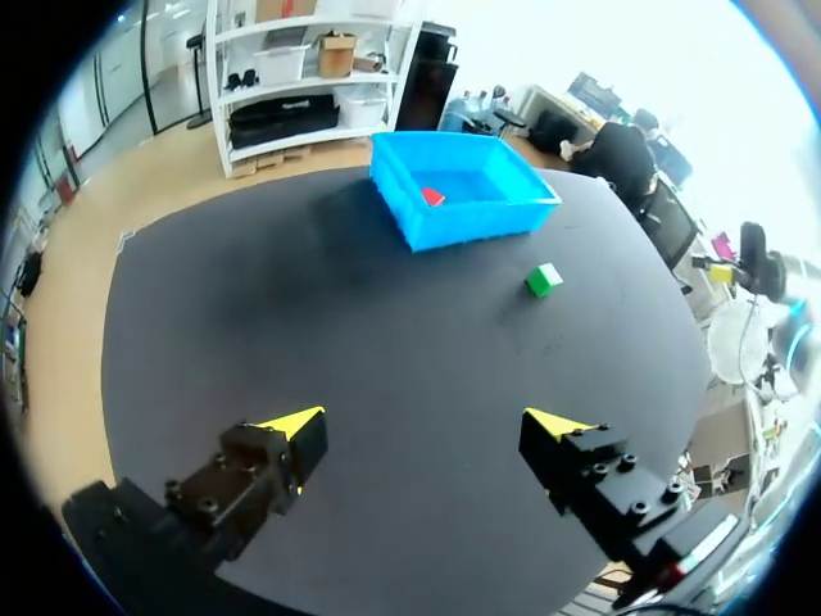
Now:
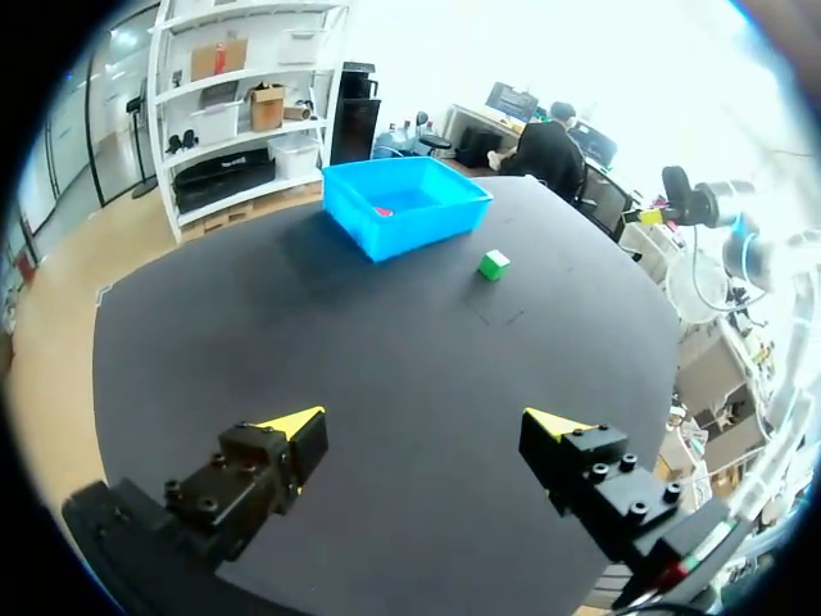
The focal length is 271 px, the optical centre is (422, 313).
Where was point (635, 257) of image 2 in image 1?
[685, 289]
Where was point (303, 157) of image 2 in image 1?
[369, 109]
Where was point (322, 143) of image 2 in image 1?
[391, 98]
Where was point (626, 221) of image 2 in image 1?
[692, 259]
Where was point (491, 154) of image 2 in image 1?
[565, 144]
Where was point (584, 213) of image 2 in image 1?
[647, 231]
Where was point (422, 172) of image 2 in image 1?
[488, 154]
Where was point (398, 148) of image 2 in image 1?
[470, 117]
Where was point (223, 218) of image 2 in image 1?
[278, 158]
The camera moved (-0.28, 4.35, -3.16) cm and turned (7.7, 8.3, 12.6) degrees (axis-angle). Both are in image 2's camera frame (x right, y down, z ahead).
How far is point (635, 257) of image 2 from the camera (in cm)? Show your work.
In image 1: (685, 289)
Lens distortion: too large to triangulate
Depth by eye: about 132.1 cm
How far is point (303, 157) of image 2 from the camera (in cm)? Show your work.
In image 1: (369, 109)
Lens distortion: too large to triangulate
Depth by eye: about 141.9 cm
